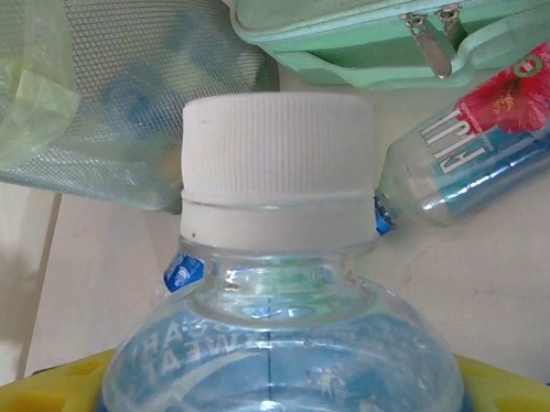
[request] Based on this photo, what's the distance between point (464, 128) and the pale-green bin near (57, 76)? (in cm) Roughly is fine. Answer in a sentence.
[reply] They're about 23 cm apart.
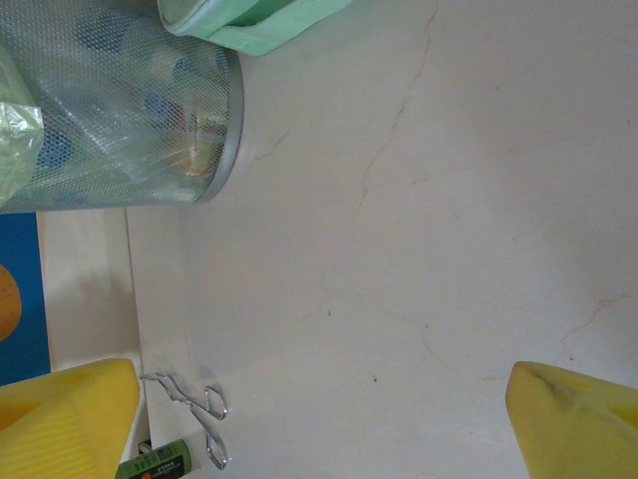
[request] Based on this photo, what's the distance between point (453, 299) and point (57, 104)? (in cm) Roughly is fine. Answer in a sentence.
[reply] They're about 31 cm apart.
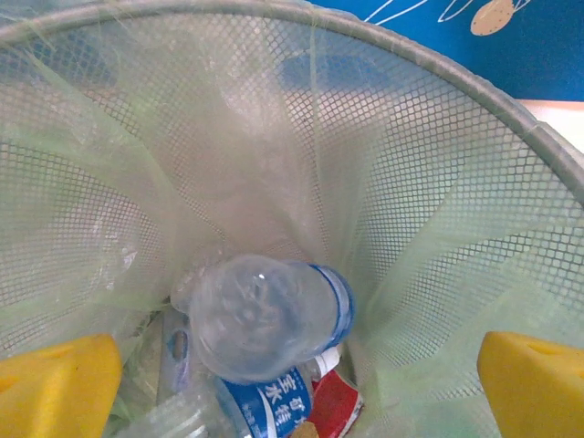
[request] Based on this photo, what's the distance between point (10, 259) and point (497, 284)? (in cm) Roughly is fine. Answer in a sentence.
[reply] They're about 23 cm apart.
